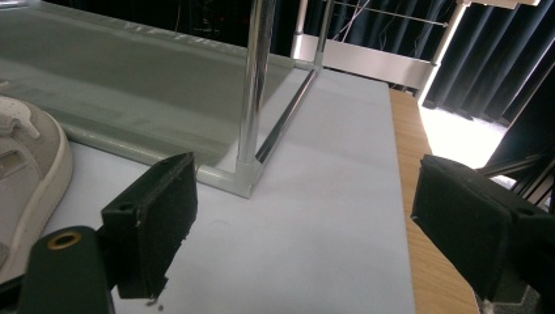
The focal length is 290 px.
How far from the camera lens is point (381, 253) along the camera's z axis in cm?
15.7

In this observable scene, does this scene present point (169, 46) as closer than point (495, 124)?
Yes

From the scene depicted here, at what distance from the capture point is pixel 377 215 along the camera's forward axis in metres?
0.182

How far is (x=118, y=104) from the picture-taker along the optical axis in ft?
0.796

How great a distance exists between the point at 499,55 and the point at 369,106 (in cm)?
204.0

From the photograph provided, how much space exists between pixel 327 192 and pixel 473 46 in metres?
2.163

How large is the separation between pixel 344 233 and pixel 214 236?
7.4cm

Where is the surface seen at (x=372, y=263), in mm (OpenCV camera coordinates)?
(51, 57, 151)

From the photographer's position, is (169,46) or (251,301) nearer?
(251,301)

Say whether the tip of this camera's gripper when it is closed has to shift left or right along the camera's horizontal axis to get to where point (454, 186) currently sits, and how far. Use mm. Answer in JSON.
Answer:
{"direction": "right", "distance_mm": 41}

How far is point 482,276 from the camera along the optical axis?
0.070m

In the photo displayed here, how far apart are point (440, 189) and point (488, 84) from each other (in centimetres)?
226.5

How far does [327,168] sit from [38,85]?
0.259 meters

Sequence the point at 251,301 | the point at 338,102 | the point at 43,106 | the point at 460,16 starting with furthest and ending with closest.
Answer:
the point at 460,16, the point at 338,102, the point at 43,106, the point at 251,301

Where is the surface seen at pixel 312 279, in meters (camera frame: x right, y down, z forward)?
(0.017, 0.060, 0.138)

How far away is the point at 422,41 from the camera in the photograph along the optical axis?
1.771 meters

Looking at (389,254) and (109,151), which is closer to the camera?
(389,254)

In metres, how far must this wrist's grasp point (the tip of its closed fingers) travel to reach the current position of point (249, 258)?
0.058

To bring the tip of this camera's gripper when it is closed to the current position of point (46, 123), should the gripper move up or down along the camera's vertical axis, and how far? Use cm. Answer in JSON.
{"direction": "up", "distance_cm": 2.6}

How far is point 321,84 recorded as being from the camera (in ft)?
1.173

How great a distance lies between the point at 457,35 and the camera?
1.805 meters

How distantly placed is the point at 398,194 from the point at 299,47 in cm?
156.2

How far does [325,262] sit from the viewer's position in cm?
14.7

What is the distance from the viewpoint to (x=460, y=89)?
194.6 centimetres

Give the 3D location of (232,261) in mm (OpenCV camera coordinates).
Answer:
(-22, 51, 140)

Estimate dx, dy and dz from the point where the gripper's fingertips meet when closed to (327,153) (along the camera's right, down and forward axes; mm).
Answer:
(32, -9, 118)

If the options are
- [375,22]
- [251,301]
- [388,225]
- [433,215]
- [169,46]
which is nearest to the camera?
[433,215]
